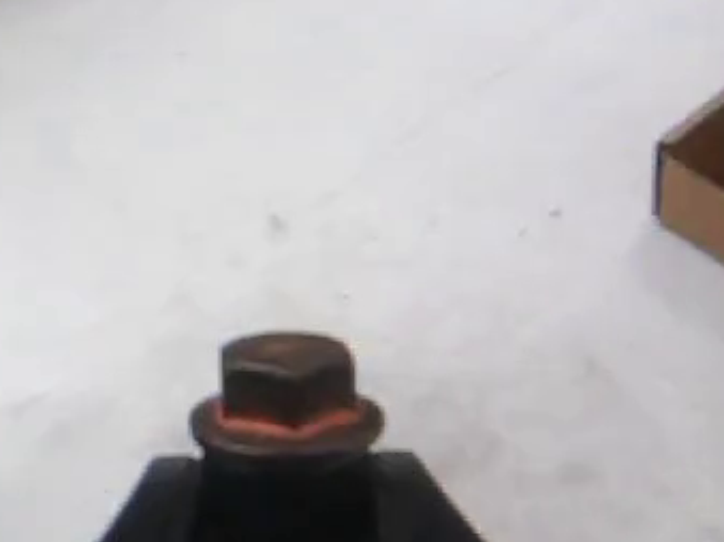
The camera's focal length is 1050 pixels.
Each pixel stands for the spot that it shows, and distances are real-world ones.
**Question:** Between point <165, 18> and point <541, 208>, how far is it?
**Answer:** about 242 millimetres

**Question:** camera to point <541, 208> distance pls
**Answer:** about 427 millimetres

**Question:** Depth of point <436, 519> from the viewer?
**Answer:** about 101 millimetres

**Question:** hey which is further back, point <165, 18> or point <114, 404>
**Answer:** point <165, 18>

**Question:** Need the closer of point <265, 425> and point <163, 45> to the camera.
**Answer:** point <265, 425>

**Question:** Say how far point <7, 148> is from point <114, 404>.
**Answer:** about 174 millimetres

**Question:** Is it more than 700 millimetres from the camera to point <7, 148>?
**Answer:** nope

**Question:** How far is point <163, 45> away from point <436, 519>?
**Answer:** about 471 millimetres

